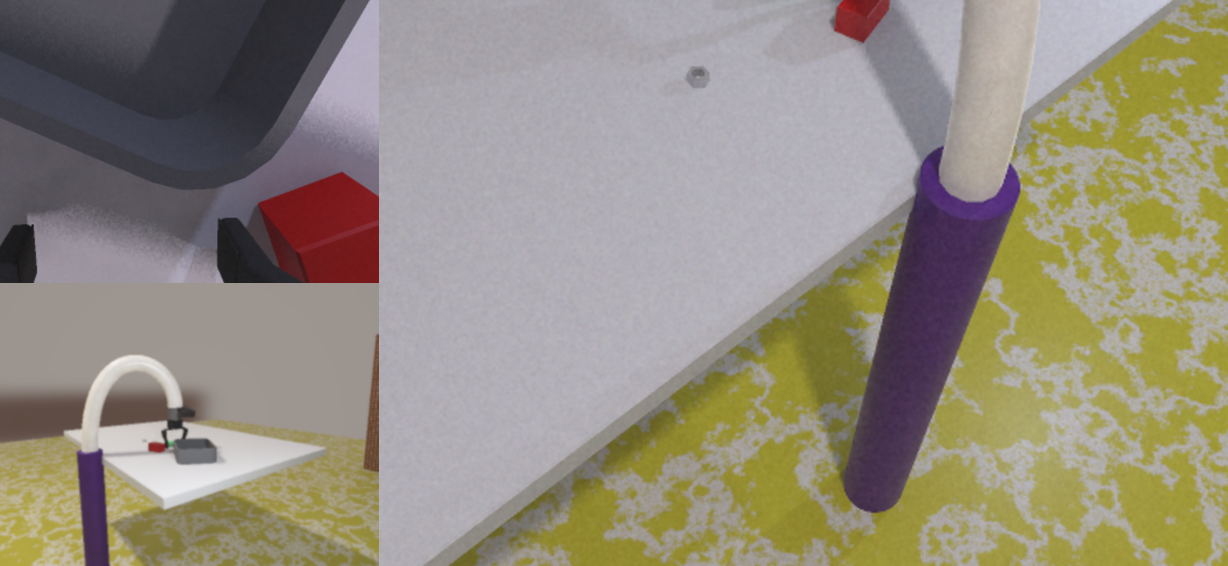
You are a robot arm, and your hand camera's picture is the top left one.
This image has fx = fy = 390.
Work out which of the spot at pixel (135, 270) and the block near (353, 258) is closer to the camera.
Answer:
the block near (353, 258)
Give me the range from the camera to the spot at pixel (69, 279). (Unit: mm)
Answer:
154 millimeters
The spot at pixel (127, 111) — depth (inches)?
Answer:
5.0 inches
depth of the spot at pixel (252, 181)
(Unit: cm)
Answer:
15.5 centimeters
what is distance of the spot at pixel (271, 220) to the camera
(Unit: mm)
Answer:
145 millimeters
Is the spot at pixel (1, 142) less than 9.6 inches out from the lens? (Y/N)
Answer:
Y
